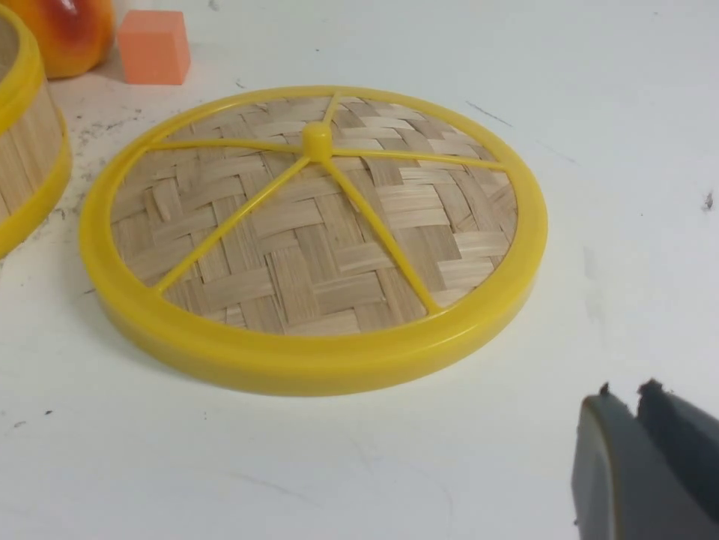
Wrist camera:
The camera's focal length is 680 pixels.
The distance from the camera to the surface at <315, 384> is 26.7 cm.
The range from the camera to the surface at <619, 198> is 37.0 cm.
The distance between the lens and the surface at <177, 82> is 45.6 cm.
